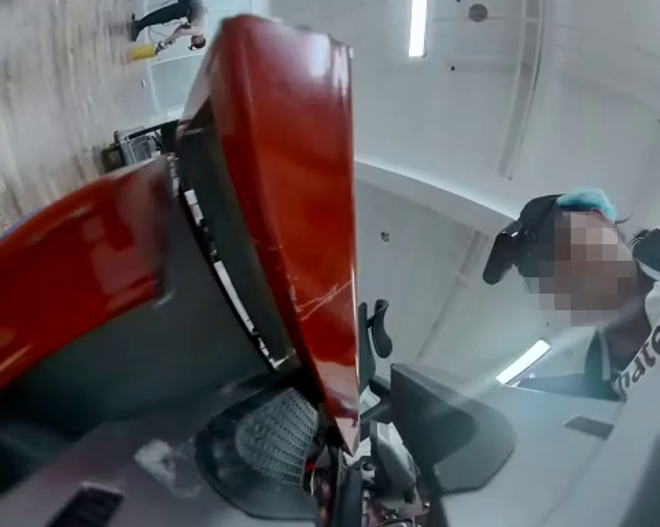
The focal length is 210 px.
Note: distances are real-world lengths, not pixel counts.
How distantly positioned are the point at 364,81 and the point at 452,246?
3393mm

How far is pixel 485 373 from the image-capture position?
122.73 inches

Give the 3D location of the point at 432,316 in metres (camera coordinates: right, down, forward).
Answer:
(2.058, 1.077, 3.800)

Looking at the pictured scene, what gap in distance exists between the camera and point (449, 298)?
3327mm

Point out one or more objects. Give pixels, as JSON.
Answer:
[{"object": "lid", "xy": [294, 164]}, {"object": "fire extinguisher box", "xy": [33, 286]}]

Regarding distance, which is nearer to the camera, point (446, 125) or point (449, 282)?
point (446, 125)

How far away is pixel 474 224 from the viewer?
4.600 ft

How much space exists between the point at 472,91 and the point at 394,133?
1.443 m

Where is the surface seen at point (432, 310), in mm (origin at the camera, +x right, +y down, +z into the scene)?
(2032, 952, 3760)

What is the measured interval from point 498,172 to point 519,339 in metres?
2.534

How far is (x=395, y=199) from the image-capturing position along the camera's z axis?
11.665ft

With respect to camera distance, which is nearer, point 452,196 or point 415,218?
point 452,196

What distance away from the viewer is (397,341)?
16.738 feet

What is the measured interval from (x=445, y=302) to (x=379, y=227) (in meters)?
1.989

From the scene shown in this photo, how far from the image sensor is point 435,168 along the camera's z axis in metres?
2.652

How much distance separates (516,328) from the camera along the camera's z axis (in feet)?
7.748

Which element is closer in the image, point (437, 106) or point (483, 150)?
point (483, 150)

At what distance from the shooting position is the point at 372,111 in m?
3.238
